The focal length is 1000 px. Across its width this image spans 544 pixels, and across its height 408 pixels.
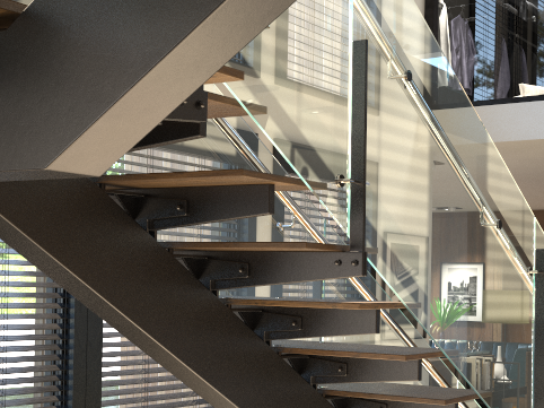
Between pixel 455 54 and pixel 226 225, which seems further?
pixel 455 54

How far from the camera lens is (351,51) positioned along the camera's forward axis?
3.06 metres

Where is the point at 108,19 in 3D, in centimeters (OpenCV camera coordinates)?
(-25, -28, 163)

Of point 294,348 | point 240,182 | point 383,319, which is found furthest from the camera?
point 383,319

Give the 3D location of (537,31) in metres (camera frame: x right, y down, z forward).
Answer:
(8.48, -5.53, 31.80)

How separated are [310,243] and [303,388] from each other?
0.97 metres

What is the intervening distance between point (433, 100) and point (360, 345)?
97 centimetres

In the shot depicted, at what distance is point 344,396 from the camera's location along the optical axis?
3.76 meters

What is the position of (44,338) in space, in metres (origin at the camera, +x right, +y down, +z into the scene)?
(-1.22, 0.73, 5.52)

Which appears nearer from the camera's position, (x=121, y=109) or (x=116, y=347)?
(x=121, y=109)

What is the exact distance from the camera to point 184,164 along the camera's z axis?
160 inches

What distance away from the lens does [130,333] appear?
3.10 m

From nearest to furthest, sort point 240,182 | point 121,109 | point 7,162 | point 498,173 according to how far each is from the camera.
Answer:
point 121,109
point 7,162
point 240,182
point 498,173

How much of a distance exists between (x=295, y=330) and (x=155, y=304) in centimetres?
57

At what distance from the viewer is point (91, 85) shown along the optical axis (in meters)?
1.64

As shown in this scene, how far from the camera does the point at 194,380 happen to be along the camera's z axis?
3.27 m

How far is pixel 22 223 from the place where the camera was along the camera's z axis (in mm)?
2708

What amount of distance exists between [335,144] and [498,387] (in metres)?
1.42

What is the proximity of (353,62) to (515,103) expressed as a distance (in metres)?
5.60

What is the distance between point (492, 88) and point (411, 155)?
93.6 ft

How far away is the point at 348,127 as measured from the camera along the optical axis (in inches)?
119

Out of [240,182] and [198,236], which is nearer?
[240,182]

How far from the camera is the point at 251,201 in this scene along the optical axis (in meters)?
2.85
